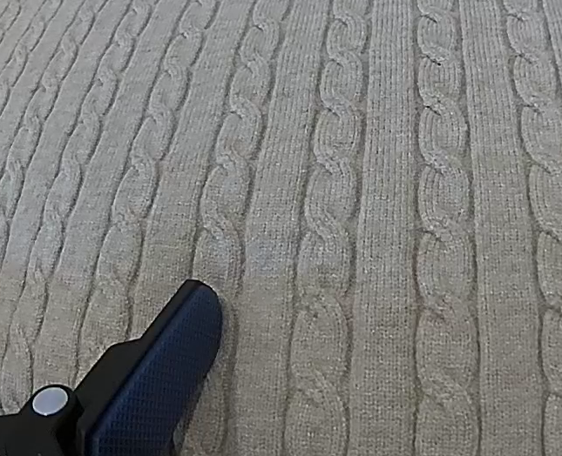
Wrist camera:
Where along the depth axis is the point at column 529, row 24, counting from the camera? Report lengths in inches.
5.2
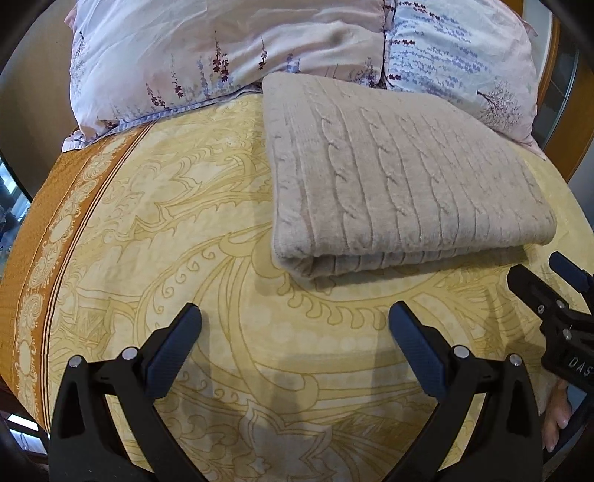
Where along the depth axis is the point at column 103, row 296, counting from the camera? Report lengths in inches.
4.4
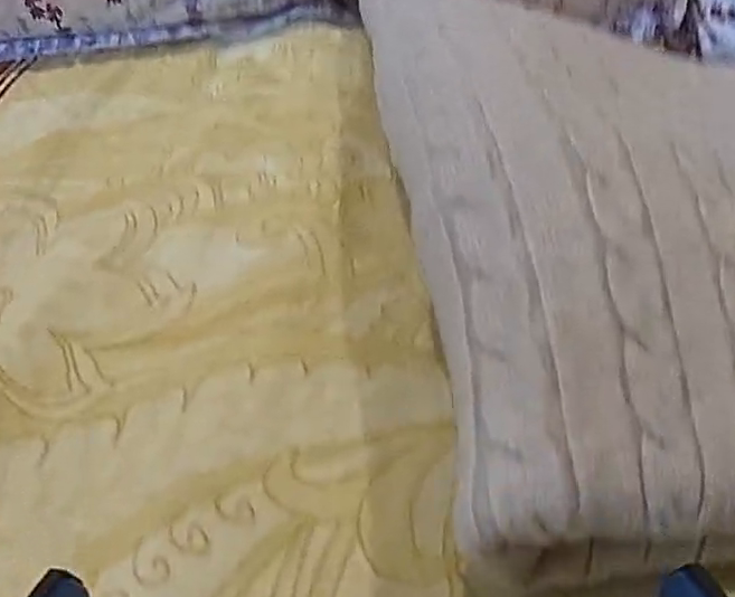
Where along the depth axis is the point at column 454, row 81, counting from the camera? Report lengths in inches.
6.8
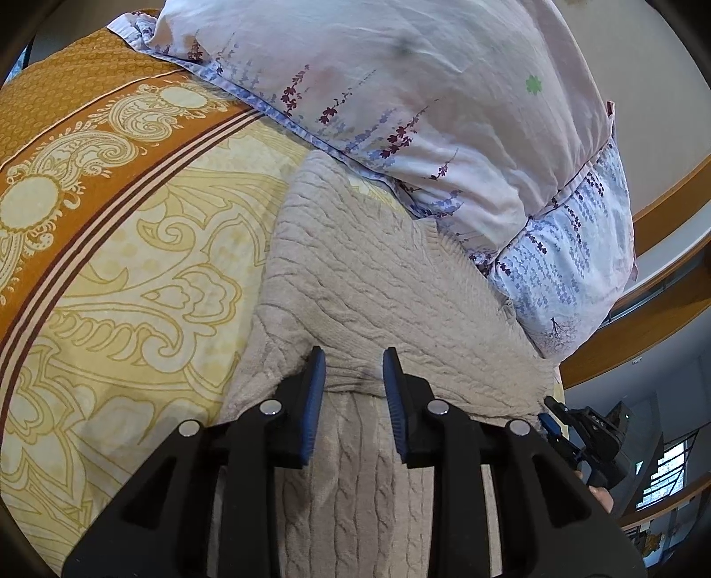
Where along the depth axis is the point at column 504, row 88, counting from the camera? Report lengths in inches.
6.7
